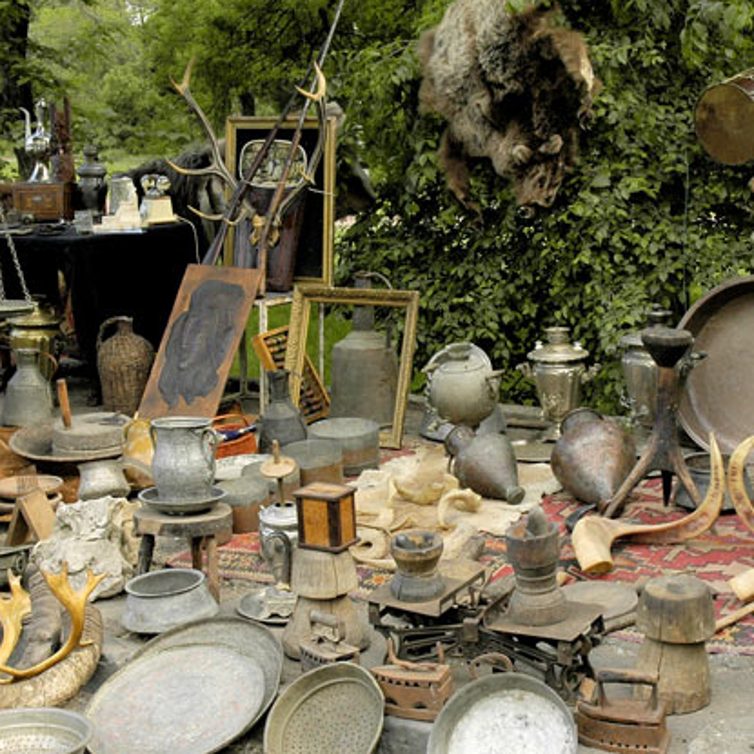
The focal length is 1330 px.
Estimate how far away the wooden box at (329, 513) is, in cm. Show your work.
Opposite edges: (326, 483), (326, 551)
Actual size ≈ 27.2 cm
Size in pixels = 551 - 483 = 68 px
Depth = focal length * actual size / size in pixels = 1330 * 27.2 / 68 = 532.0 cm
